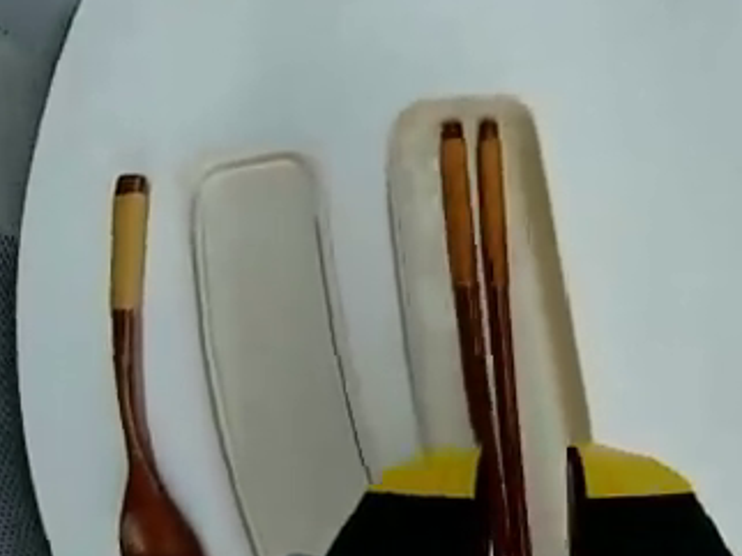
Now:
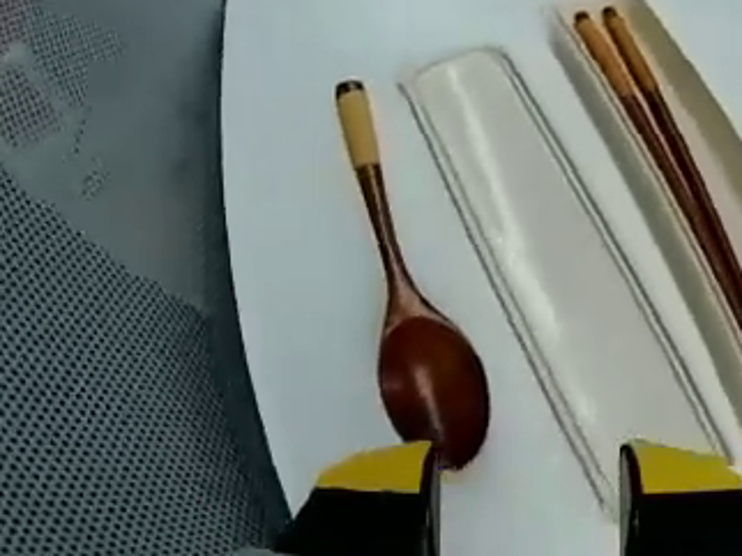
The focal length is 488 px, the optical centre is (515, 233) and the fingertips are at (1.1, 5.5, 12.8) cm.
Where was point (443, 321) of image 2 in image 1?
[181, 520]
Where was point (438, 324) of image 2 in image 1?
[176, 521]
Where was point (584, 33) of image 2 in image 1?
[444, 158]
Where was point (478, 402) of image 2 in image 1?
out of view
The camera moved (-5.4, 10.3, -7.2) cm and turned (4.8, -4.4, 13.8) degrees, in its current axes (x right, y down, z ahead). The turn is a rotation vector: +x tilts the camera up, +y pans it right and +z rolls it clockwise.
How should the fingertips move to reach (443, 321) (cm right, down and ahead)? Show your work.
Same point in image 1: (181, 520)
Lens distortion: too large to triangulate
Depth by eye: about 18.5 cm
Right of the camera = (x - centre x) * depth / focal length = (443 - 515) * 18.5 / 488 = -2.7 cm
Down from the camera = (y - centre y) * depth / focal length = (321 - 233) * 18.5 / 488 = 3.3 cm
Offset = (right, down, depth) - fingertips = (-2.7, 3.3, 18.5) - (1.1, 5.5, 12.8) = (-3.8, -2.2, 5.7) cm
Between the fingers? no
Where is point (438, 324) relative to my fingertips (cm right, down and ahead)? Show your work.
Same point in image 1: (176, 521)
Lens distortion: too large to triangulate
Depth by eye: about 18.3 cm
Right of the camera = (x - centre x) * depth / focal length = (438 - 515) * 18.3 / 488 = -2.9 cm
Down from the camera = (y - centre y) * depth / focal length = (324 - 233) * 18.3 / 488 = 3.4 cm
Offset = (right, down, depth) - fingertips = (-2.9, 3.4, 18.3) - (1.1, 5.5, 12.8) = (-4.0, -2.1, 5.5) cm
Between the fingers? no
